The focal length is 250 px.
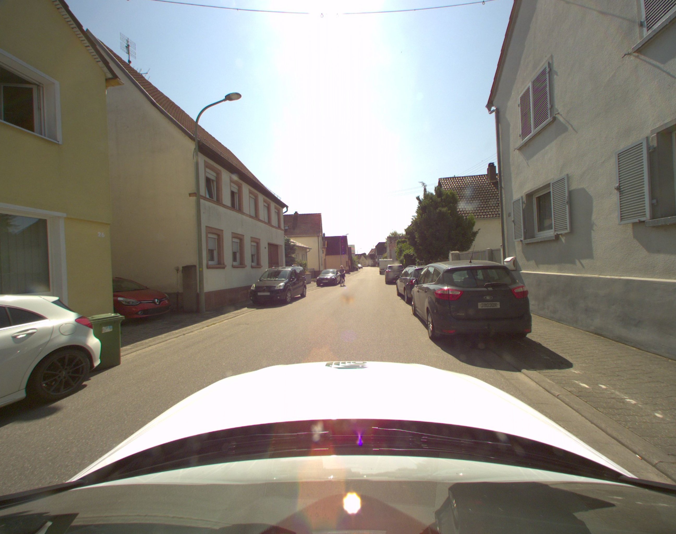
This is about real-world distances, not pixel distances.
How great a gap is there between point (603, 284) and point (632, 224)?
107 cm

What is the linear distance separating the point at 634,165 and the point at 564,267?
2.35 meters

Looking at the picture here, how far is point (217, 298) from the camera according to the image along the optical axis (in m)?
11.0

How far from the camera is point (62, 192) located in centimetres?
548

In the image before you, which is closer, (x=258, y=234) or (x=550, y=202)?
(x=550, y=202)

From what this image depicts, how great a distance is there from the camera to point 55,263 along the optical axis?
550cm

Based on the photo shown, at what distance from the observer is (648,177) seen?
368cm

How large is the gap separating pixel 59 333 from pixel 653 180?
8.48 metres

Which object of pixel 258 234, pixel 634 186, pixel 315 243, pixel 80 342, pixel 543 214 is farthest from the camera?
pixel 315 243

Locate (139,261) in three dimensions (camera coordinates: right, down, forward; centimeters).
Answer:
(-826, -17, 1028)

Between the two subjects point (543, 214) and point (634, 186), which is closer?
point (634, 186)

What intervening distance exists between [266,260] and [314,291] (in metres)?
3.94

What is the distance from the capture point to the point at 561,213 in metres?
5.43

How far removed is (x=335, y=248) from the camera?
59.9 metres

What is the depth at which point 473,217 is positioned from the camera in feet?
56.4

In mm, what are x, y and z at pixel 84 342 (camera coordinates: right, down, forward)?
(-3661, 1075, 3585)

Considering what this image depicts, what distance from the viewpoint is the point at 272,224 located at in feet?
57.1

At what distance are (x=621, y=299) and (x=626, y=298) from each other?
0.08 m

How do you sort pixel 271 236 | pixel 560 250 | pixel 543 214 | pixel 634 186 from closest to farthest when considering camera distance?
pixel 634 186 < pixel 560 250 < pixel 543 214 < pixel 271 236

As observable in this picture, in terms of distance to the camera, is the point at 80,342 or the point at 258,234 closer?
the point at 80,342

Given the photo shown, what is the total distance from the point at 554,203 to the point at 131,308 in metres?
11.7

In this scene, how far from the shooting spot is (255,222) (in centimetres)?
1501

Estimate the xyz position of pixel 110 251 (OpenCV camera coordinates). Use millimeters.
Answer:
(-5946, -352, 6488)
